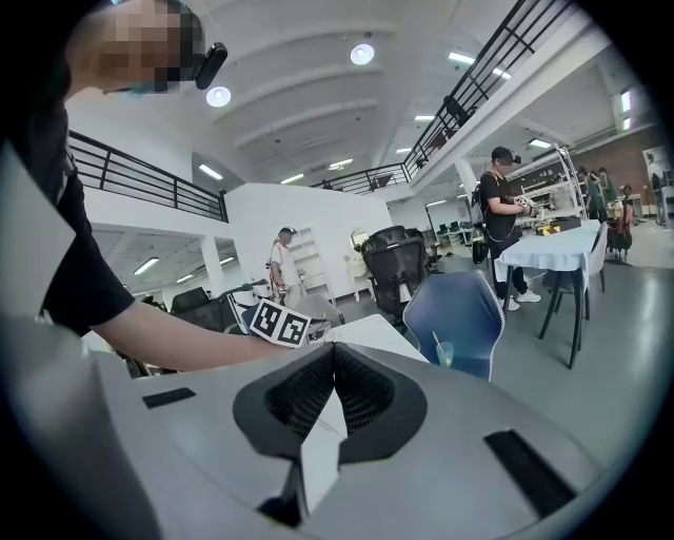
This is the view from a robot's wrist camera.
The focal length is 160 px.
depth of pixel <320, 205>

3.5 meters.

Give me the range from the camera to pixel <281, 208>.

3.4 meters.

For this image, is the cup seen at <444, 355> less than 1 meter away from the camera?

Yes.

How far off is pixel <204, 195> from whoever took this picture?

3.3 meters.

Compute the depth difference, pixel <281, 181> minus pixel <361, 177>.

1.8 meters.

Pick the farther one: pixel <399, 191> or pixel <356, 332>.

Pixel <399, 191>.

